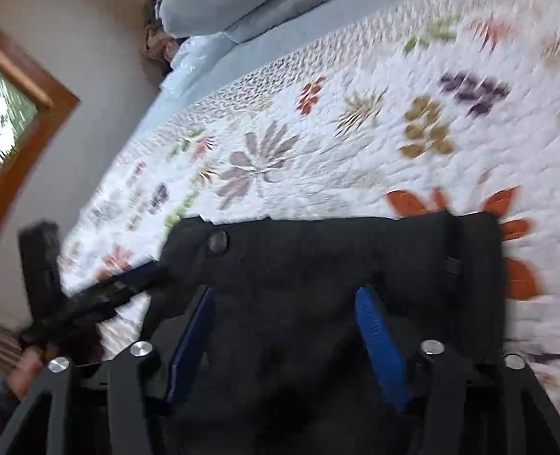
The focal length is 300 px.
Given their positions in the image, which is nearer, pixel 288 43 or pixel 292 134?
pixel 292 134

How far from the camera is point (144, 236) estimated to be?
557mm

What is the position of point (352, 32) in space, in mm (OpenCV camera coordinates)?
(148, -398, 505)

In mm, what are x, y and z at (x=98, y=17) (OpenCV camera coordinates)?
(-1309, -1470, 1429)

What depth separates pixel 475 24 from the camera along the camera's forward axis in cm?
28.6

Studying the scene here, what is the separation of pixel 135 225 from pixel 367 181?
0.53 m

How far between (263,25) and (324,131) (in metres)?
0.69

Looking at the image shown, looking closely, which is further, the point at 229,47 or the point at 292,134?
the point at 229,47

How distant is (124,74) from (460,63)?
208.4 cm

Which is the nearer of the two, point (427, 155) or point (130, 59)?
point (427, 155)

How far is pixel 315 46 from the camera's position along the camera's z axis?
57.3cm

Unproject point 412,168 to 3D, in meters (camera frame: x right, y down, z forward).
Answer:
(0.125, -0.054, 0.259)

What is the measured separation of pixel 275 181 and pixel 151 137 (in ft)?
2.38

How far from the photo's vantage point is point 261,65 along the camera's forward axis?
2.305 ft

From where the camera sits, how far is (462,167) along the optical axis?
0.728ft

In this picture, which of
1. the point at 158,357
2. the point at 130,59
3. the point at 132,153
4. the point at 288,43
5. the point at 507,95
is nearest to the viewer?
the point at 158,357

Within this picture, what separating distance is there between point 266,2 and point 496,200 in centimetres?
90.5

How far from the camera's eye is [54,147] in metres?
1.29

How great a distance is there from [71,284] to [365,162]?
80.9 cm

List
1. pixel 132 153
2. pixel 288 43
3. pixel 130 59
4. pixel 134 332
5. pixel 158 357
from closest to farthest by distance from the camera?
1. pixel 158 357
2. pixel 134 332
3. pixel 288 43
4. pixel 132 153
5. pixel 130 59

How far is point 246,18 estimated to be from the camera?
0.81m

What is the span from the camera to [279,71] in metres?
0.62

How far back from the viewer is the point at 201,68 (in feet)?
3.19
